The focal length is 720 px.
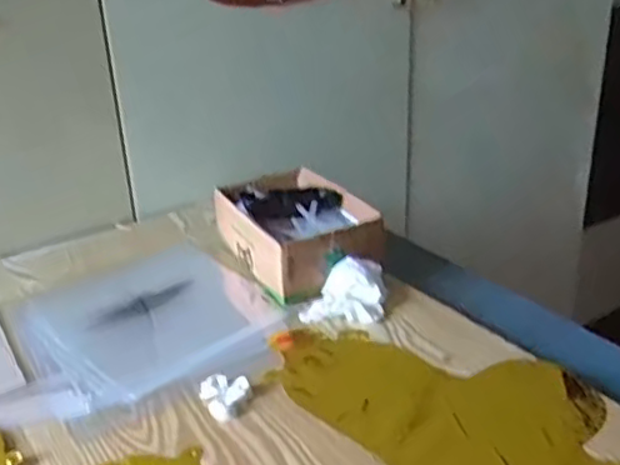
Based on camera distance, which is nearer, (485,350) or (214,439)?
(214,439)

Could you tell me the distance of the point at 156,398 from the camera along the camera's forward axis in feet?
2.037

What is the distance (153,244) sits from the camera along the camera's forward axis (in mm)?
907

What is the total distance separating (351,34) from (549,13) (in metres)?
0.428

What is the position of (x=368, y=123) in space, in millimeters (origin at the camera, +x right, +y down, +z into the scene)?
(97, -183, 1213)

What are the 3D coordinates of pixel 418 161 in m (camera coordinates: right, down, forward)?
(0.244, -0.159, 1.638)

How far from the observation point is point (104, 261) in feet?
2.842

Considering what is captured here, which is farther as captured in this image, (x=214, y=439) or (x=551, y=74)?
(x=551, y=74)

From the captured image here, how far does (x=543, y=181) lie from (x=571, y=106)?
0.176m

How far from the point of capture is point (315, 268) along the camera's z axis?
0.746 m

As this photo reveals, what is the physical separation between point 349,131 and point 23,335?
26.57 inches

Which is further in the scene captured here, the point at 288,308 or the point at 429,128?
the point at 429,128

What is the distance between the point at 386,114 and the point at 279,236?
1.521ft

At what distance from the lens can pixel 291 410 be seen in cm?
59.6

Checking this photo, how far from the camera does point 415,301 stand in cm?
74.1

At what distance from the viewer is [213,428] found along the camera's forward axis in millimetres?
582

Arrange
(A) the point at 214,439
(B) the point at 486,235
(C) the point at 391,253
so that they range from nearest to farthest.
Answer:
1. (A) the point at 214,439
2. (C) the point at 391,253
3. (B) the point at 486,235

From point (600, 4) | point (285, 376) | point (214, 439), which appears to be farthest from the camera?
point (600, 4)

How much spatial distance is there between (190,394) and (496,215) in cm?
111.7

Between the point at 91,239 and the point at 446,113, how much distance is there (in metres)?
0.881

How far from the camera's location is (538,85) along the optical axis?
55.74 inches

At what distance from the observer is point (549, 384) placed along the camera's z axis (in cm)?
61.7

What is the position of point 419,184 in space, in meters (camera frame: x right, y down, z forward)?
(0.248, -0.109, 1.648)
